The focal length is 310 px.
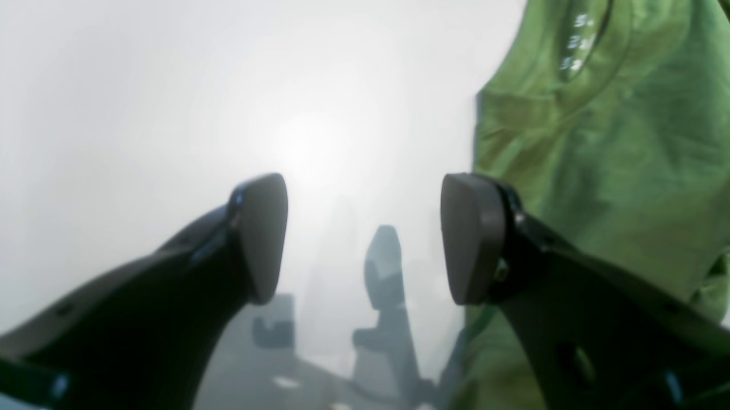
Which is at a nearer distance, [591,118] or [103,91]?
[103,91]

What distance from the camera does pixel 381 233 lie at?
7.83 inches

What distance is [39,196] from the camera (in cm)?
15.4

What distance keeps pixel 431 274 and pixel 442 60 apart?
14.4cm

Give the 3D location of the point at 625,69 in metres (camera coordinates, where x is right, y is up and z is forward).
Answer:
(0.200, 0.110, 0.241)

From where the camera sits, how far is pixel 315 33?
0.191 metres

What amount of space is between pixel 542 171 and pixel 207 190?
8.75 inches

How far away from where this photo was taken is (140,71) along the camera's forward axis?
17.0 centimetres

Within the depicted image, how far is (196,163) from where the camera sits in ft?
0.571

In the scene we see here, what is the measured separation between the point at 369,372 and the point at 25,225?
20.0 cm

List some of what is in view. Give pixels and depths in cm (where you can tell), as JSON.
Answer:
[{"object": "olive-green t-shirt", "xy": [604, 171]}, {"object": "white table", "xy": [171, 102], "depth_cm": 17.2}]

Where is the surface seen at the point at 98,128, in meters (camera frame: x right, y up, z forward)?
(-0.145, 0.042, 0.163)

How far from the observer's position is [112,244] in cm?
16.2

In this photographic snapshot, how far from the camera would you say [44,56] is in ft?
0.525

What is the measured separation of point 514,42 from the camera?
0.738 feet

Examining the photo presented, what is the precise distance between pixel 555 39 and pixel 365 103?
15.9cm

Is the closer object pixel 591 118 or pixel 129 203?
pixel 129 203
